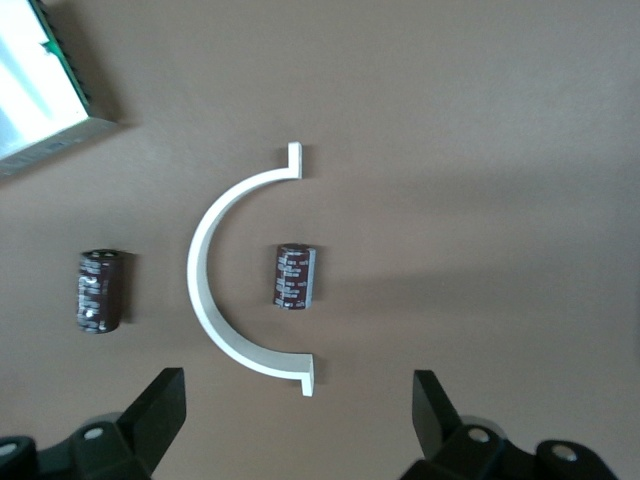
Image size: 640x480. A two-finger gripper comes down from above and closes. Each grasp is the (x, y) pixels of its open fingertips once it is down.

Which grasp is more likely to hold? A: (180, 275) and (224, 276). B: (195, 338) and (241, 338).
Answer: A

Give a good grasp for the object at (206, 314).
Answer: [[183, 276], [222, 275]]

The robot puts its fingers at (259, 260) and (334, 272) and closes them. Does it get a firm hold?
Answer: Yes

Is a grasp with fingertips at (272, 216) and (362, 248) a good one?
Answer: No

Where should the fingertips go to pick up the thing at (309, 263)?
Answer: [[263, 269], [327, 274]]

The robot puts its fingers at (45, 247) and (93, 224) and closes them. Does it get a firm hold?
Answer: No

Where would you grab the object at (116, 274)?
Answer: [[76, 283], [136, 292]]

